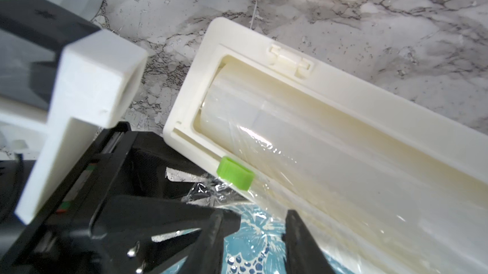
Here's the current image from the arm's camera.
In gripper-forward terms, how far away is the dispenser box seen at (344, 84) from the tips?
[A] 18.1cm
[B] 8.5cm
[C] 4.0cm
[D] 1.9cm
[C] 4.0cm
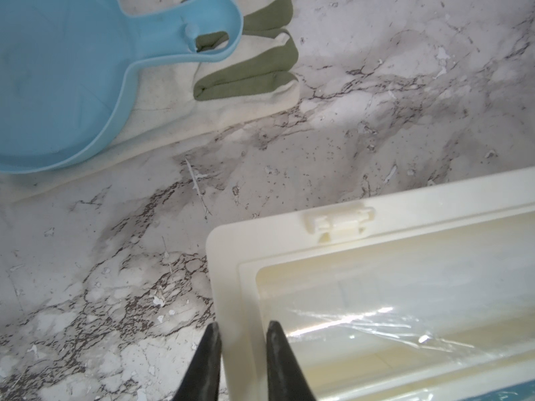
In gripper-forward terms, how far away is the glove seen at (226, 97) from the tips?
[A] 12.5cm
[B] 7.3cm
[A] 12.5cm
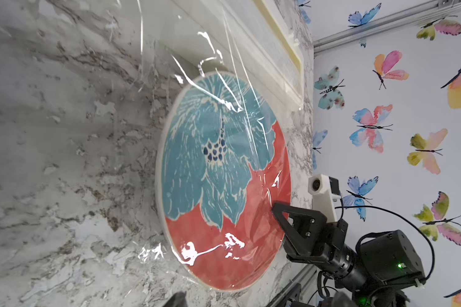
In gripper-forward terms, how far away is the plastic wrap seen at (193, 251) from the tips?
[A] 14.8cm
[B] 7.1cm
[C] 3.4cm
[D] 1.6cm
[B] 7.1cm
